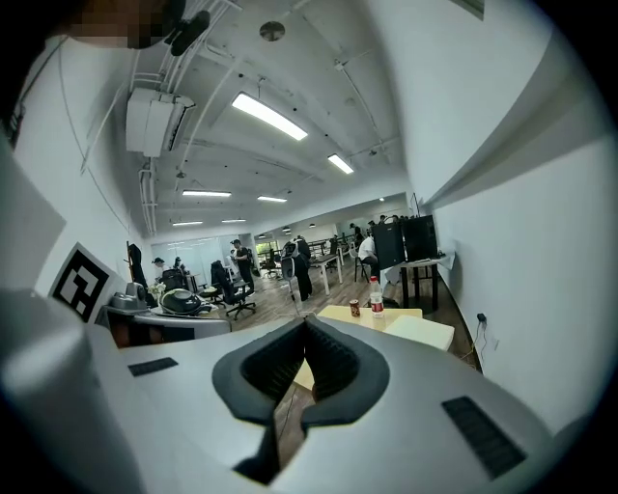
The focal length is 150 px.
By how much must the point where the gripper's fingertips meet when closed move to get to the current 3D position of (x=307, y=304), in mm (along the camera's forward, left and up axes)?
(2512, -14, -1107)

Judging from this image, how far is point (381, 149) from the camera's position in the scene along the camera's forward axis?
306.6 cm

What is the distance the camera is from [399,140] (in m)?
2.580

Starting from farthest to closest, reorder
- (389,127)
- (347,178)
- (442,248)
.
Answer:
(347,178) > (389,127) > (442,248)

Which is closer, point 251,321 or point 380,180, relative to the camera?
point 251,321

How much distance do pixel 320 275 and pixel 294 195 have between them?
328.8 centimetres

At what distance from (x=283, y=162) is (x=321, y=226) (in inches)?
109.46

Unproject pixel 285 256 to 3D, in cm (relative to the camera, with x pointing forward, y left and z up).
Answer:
(277.8, 42.2, -25.4)

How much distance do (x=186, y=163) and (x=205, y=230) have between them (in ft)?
10.719

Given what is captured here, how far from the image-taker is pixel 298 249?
274.7 centimetres

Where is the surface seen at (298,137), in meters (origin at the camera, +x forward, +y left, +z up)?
(1.954, 0.128, 1.629)

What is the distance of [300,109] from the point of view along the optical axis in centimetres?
181.1

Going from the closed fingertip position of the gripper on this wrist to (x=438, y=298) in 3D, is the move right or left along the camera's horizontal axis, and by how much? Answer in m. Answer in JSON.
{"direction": "right", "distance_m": 1.912}

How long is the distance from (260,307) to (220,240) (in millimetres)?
4095

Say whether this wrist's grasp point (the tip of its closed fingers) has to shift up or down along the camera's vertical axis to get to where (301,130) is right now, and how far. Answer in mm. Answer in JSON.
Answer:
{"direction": "up", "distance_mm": 1690}

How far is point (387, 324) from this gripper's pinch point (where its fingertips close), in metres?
0.733

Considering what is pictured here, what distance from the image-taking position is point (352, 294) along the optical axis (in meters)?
2.627

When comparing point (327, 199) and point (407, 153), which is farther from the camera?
point (327, 199)

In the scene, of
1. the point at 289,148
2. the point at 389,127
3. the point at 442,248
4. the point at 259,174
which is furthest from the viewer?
the point at 259,174

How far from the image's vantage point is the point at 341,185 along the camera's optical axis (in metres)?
4.798

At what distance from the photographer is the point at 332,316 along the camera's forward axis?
832 millimetres

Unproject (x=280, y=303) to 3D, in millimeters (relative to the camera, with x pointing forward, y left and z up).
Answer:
(2848, 550, -1250)

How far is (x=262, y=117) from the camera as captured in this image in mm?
1412

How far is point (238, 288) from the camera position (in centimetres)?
265.2

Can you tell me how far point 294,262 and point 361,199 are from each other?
326.0 cm

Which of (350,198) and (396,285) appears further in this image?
(350,198)

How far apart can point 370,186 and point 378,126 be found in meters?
2.191
